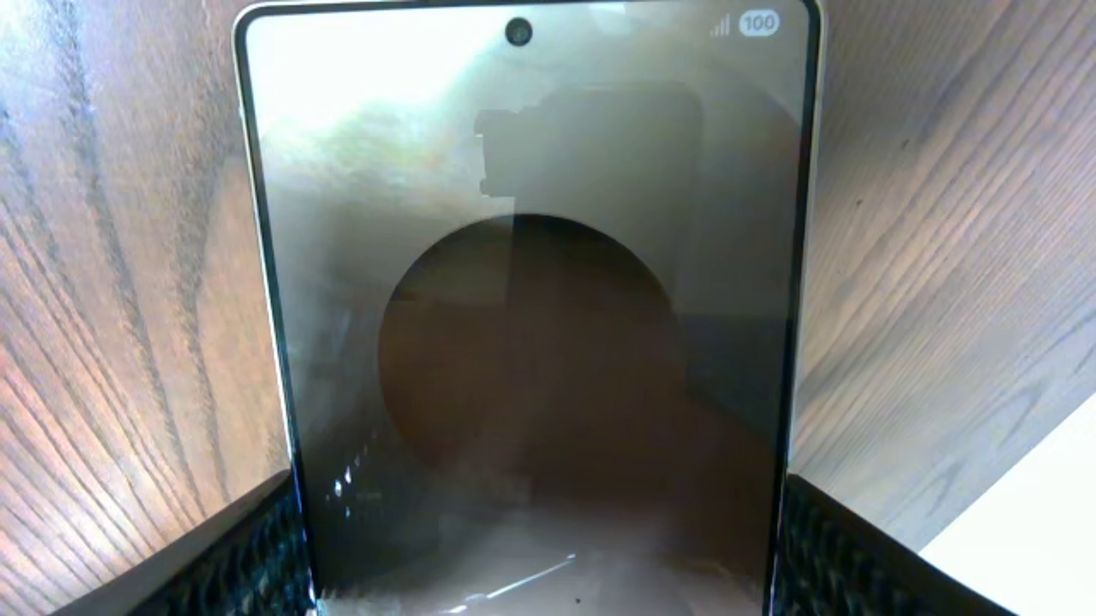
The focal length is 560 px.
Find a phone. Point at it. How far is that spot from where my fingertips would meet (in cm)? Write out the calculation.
Where the fingertips would meet: at (546, 505), depth ≈ 9.5 cm
Phone: at (535, 161), depth ≈ 7.6 cm
Ahead = object depth − fingertip depth = 7.6 − 9.5 = -1.9 cm
Right of the fingertips ≈ -0.1 cm
Down from the fingertips ≈ -5.4 cm
Distance = √(ahead² + right² + down²) = √((-1.9)² + (-0.1)² + (-5.4)²) = 5.7 cm
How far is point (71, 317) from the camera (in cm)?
15.6
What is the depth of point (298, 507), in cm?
9.0
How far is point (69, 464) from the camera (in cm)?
19.0
